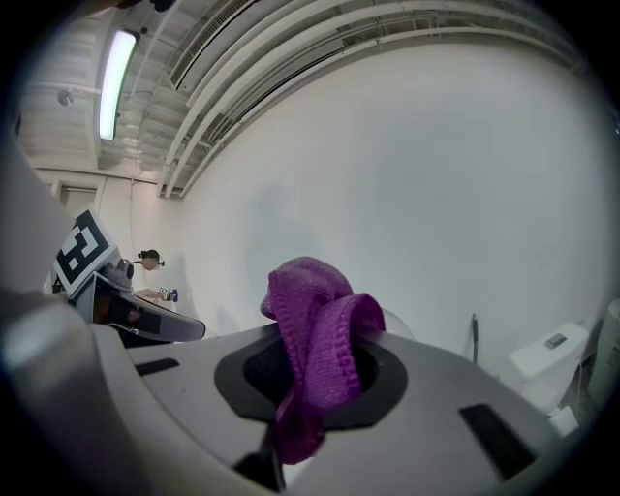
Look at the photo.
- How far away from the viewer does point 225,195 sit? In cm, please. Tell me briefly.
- Point 225,195 has a depth from the camera of 135.9 cm.
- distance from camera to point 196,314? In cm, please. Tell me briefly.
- The range from the camera to point 196,314 is 178.5 cm.
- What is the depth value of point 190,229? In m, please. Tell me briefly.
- From the lens, point 190,229 is about 1.883 m away.
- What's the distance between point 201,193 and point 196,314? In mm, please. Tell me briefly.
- The Euclidean distance from point 201,193 to point 196,314 measures 1811 mm.
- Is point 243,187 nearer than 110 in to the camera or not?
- yes
